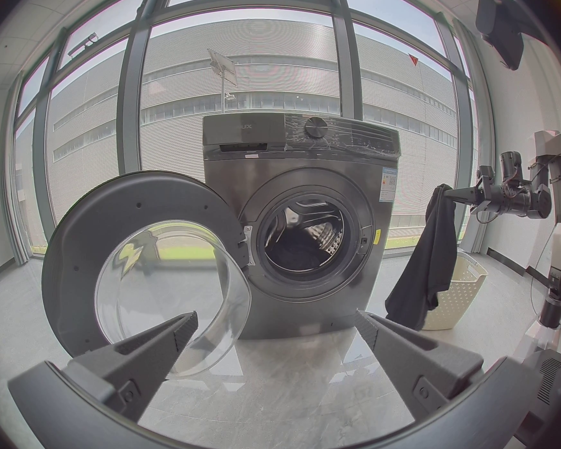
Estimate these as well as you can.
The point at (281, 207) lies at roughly 46 cm from the camera.
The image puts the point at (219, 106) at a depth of 89 cm.
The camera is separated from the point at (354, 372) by 48 cm.
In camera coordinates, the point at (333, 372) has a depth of 49 cm.
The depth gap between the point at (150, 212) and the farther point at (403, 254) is 113 cm.
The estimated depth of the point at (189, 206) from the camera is 28 cm.
